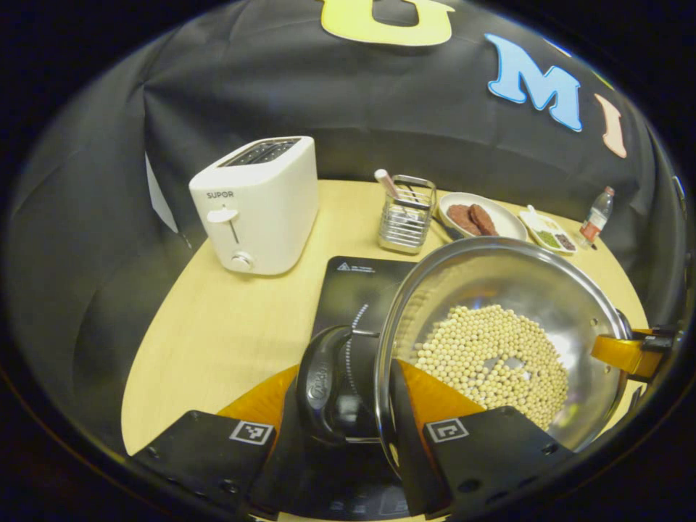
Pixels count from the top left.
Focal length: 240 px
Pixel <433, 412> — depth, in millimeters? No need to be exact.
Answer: 74 mm.
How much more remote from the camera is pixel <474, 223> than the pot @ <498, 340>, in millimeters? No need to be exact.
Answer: 245 mm.
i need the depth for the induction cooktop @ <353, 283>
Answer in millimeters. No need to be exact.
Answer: 271 mm.
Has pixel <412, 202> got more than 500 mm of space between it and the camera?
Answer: No.
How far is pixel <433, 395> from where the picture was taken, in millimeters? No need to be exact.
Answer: 89 mm.
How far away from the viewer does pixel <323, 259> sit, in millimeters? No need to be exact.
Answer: 373 mm.
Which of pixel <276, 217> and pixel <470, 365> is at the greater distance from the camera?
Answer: Pixel <276, 217>.
